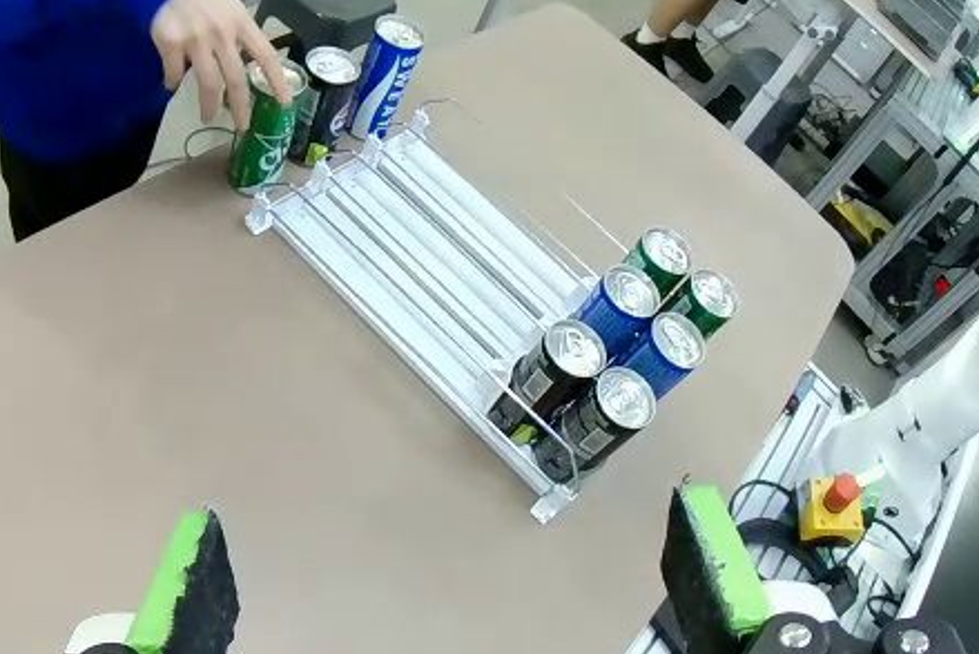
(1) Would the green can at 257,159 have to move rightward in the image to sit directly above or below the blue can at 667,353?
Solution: Yes.
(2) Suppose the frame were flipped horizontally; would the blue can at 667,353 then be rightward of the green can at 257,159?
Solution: No.
